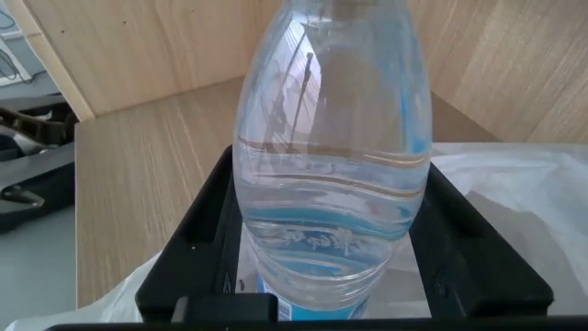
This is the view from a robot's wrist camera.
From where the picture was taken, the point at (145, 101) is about 43.4 cm away.
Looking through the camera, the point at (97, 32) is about 35.5 cm away.
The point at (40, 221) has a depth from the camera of 115.2 cm.
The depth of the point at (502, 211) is 18.1 cm.
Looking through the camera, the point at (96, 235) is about 29.3 cm away.
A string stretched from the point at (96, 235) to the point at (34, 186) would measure 99.1 cm.
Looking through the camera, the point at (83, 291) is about 25.6 cm away.
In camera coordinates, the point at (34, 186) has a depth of 101.3 cm.
